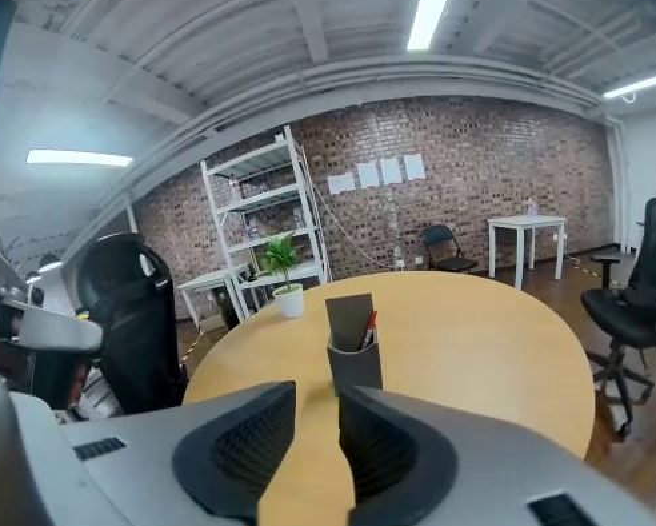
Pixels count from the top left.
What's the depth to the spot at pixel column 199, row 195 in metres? 2.51 metres
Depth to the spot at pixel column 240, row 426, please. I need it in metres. 0.05 metres
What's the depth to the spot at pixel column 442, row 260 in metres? 2.12 metres
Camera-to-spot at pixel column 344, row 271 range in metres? 2.51 metres
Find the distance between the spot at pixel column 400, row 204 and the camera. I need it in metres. 2.30 metres
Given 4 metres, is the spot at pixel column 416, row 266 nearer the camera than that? yes
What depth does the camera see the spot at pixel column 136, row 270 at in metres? 0.44 metres
